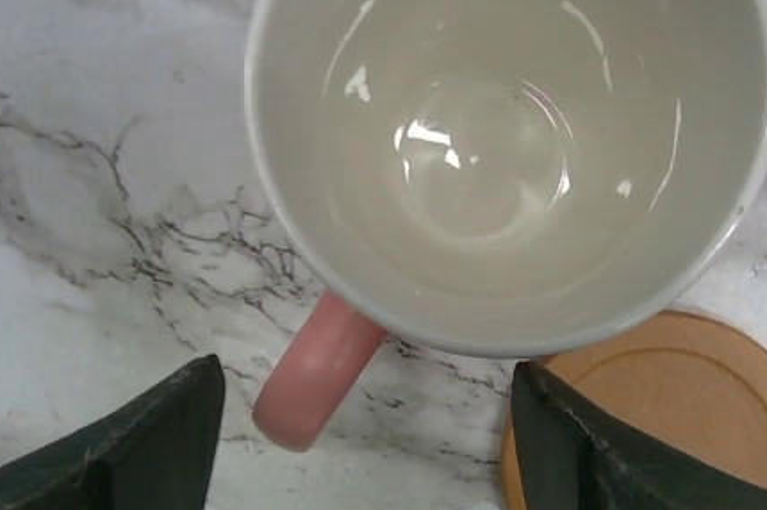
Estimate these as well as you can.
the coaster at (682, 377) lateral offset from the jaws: right by 89 mm
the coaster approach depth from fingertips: 27 mm
